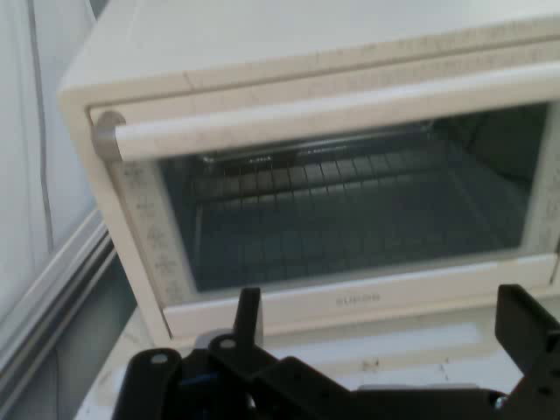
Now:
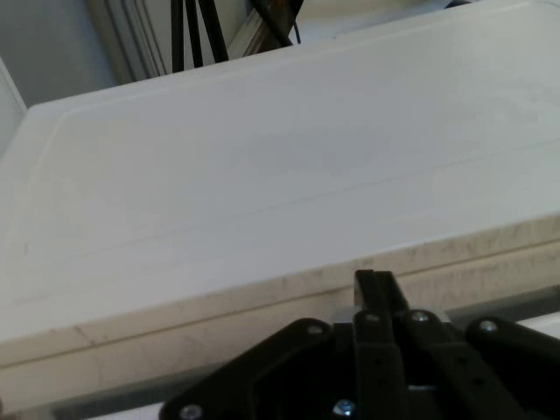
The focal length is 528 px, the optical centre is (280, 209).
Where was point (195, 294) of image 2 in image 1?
[260, 59]
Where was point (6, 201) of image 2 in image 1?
[119, 27]
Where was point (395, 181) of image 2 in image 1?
[396, 14]
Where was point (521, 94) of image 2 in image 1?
out of view
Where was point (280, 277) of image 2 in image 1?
[315, 53]
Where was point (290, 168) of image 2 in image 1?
[323, 10]
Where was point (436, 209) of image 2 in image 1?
[420, 24]
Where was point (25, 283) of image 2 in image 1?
[145, 58]
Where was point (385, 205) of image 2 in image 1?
[387, 23]
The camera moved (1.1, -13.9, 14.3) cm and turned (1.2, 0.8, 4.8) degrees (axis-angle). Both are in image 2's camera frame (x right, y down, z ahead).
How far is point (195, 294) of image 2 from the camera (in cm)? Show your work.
Same point in image 1: (260, 59)
Lens distortion: small
With the camera's turn undone = (260, 59) rotated by (-1.2, -0.8, -4.8) degrees = (241, 73)
Parallax in y = 73 - 294 = -221 px
Pixels from centre = 73 - 209 = -136 px
Depth = (focal length * move down - pixels from centre * move ahead) / parallax = (528 * (-13.9) - (-136) * 14.3) / (-221) = (-7339.2 - (-1944.8)) / (-221) = -5394.4 / (-221) = 24.4 cm
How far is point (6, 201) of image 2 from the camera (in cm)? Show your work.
Same point in image 1: (119, 27)
Lens distortion: small
With the camera's turn undone = (119, 27) rotated by (-1.2, -0.8, -4.8) degrees = (98, 53)
Parallax in y = 53 - 201 = -148 px
Pixels from centre = 53 - 209 = -156 px
Depth = (focal length * move down - pixels from centre * move ahead) / parallax = (528 * (-13.9) - (-156) * 14.3) / (-148) = (-7339.2 - (-2230.8)) / (-148) = -5108.4 / (-148) = 34.5 cm
